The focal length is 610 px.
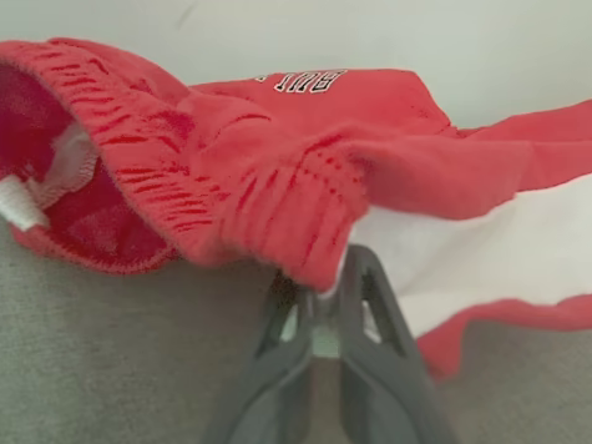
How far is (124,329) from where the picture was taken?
0.190 m

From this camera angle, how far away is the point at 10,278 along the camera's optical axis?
19.3cm

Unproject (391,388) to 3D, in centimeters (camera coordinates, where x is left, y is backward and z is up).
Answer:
(-1.2, -7.3, -2.0)

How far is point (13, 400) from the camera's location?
0.157 meters

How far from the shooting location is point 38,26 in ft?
1.274

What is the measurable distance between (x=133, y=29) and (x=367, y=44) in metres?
0.205

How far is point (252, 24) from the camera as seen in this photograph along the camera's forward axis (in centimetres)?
46.6

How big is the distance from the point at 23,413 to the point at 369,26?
443 millimetres

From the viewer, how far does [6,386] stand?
0.525ft

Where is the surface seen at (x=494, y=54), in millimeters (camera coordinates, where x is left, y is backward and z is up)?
(-196, -594, 165)

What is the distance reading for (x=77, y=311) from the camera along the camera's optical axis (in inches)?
7.49

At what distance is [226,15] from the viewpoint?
1.474 ft

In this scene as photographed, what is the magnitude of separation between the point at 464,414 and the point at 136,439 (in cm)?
11.5
